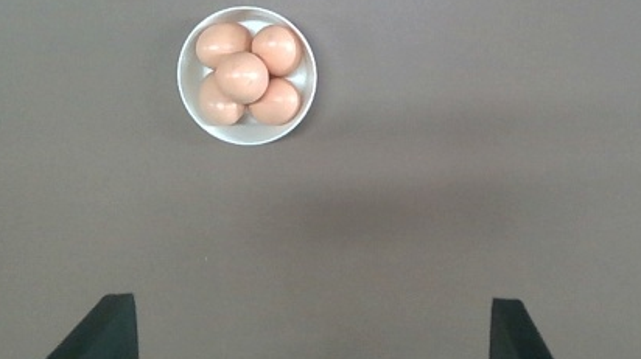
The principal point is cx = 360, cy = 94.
Determine the 3D coordinates of the orange-brown egg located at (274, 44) in the camera frame, defined as x right, y down, z forward, and express them in cm.
(-7.2, -4.2, 51.0)
